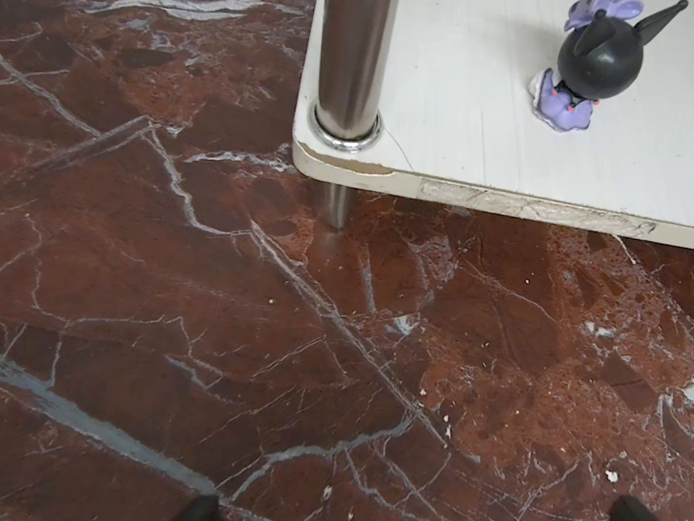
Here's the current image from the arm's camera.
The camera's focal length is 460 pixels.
Operator: From the viewpoint of this shot, is the spot at pixel (468, 448) under 3 in away? True or false?
Robot: false
Operator: I'm wondering how far the spot at pixel (560, 292) is from the spot at pixel (645, 357). Give it in inches.
Robot: Approximately 2.3 in.
Operator: please estimate depth for the spot at pixel (257, 200)
Give it in inches.
Robot: Somewhere near 10.0 in.
Operator: quick q: the spot at pixel (625, 244) under 20 in from the cam? True or false?
Robot: true
